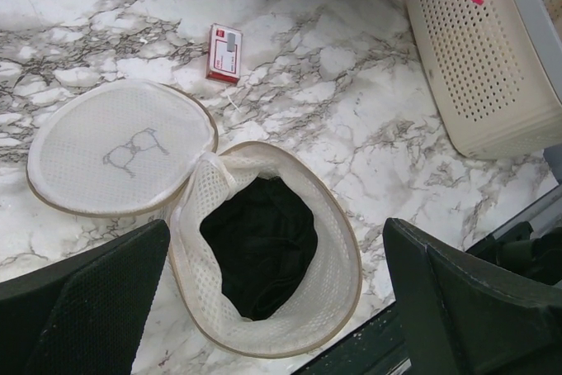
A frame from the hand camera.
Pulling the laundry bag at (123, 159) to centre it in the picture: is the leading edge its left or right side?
right
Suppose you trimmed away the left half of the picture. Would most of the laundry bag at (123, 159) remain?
no
